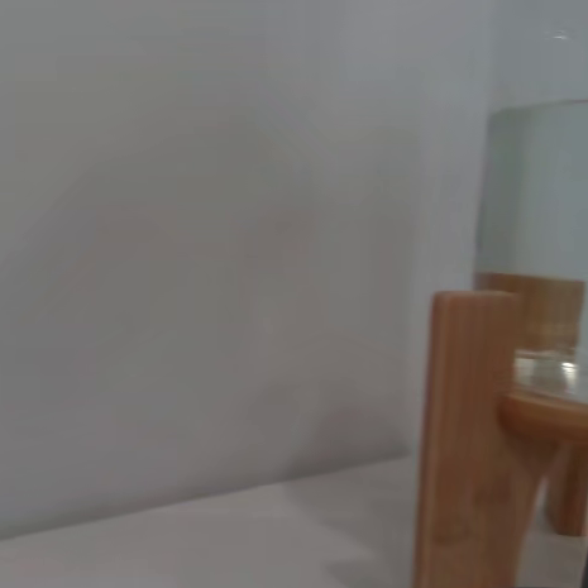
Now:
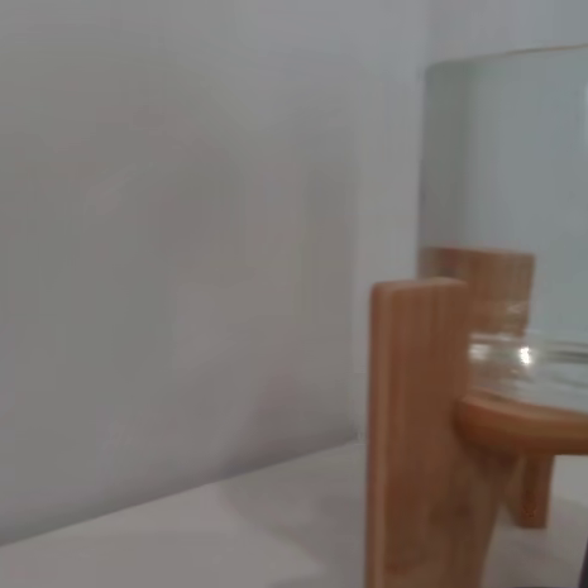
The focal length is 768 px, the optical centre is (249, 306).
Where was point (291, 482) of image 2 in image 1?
[346, 484]
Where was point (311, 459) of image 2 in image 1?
[365, 468]
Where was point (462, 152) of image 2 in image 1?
[518, 186]
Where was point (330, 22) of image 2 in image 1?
[405, 73]
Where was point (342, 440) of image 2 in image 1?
[394, 455]
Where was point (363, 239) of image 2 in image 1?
[424, 269]
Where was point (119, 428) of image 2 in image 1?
[196, 420]
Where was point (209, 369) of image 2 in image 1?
[277, 376]
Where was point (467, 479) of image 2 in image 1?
[509, 468]
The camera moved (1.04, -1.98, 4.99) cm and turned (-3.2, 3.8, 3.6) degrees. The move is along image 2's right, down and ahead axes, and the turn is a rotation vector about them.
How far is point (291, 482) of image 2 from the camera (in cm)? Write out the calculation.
In image 1: (346, 484)
Lens distortion: small
Corrected for the turn = (346, 484) rotated by (3.2, -3.8, -3.6) degrees = (303, 434)
Parallax in y = 434 − 482 = -48 px
Pixels from centre = 434 − 306 = 128 px
Depth = (focal length × move down − pixels from centre × move ahead) / parallax = (768 × (-1.98) − 128 × 4.99) / (-48) = (-1520.64 − 638.72) / (-48) = -2159.36 / (-48) = 45.0 cm
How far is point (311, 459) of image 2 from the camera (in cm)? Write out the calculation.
In image 1: (365, 468)
Lens distortion: small
Corrected for the turn = (365, 468) rotated by (3.2, -3.8, -3.6) degrees = (321, 417)
Parallax in y = 417 − 459 = -42 px
Pixels from centre = 417 − 306 = 111 px
Depth = (focal length × move down − pixels from centre × move ahead) / parallax = (768 × (-1.98) − 111 × 4.99) / (-42) = (-1520.64 − 553.89) / (-42) = -2074.53 / (-42) = 49.4 cm
